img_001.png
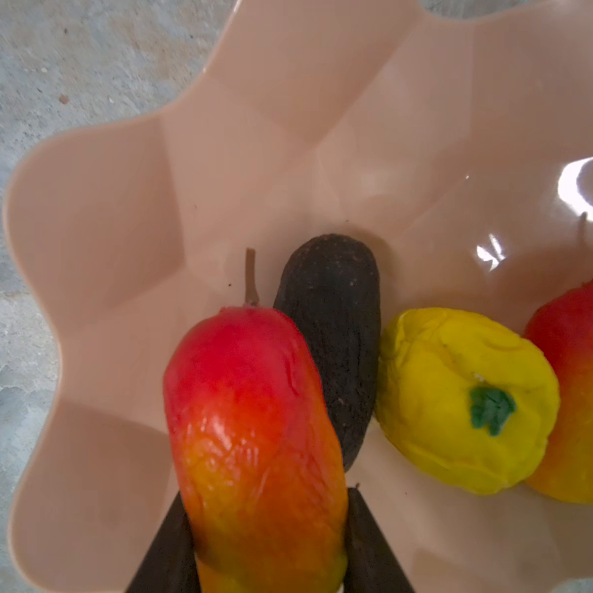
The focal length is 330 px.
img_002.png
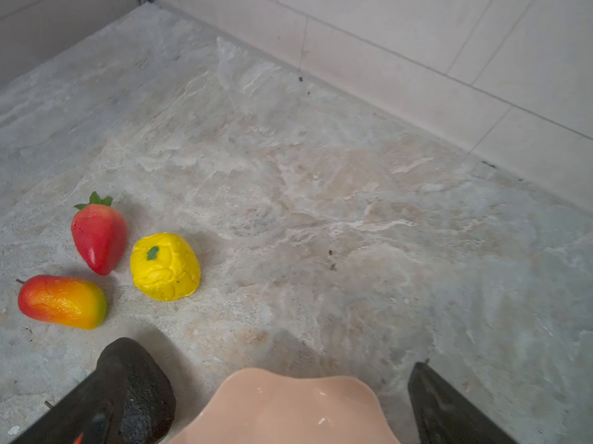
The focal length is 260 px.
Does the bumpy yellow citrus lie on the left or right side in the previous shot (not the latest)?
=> Right
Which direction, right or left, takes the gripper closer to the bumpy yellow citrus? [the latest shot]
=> Left
